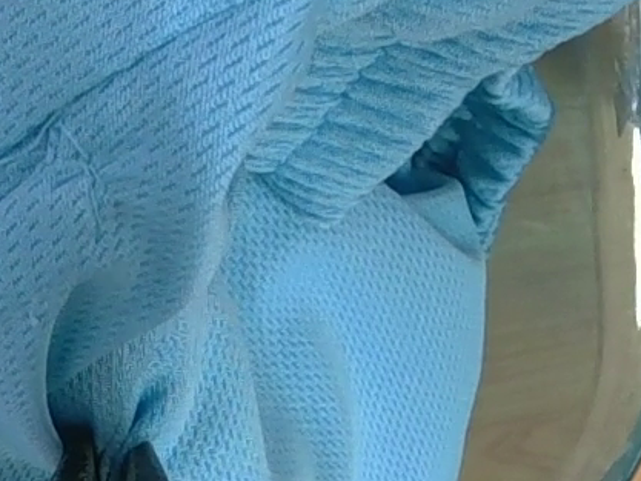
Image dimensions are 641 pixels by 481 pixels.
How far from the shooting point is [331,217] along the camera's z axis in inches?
6.19

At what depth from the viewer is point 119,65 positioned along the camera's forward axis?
0.111 metres

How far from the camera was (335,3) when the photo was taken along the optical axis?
0.402ft

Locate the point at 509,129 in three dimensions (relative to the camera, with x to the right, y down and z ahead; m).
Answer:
(0.033, -0.020, 0.193)

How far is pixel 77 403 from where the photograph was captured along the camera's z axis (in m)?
0.124

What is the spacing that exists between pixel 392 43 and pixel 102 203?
46 millimetres

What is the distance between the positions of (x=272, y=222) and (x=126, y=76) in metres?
0.046

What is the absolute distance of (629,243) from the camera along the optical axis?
20.3 centimetres

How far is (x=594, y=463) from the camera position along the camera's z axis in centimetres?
22.1

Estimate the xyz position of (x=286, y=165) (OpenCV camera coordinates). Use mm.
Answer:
(-6, -11, 149)

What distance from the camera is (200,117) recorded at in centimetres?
11.4

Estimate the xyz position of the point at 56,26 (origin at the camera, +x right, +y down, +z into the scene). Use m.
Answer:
(-0.029, -0.024, 0.109)

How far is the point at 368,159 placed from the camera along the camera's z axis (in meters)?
0.152

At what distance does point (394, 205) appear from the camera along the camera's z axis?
17.3 cm
